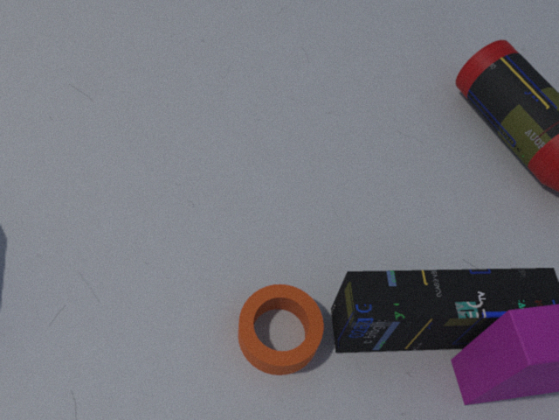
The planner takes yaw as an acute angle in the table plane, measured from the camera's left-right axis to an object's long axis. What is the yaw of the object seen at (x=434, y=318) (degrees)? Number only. 3
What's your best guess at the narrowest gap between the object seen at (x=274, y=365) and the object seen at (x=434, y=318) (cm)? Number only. 1
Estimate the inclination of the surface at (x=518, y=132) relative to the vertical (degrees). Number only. 12
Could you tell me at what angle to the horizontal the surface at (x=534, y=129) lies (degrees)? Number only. 54
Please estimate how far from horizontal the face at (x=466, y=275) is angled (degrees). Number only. 0
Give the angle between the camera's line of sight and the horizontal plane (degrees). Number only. 58
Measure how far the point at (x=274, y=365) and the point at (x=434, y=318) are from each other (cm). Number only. 9
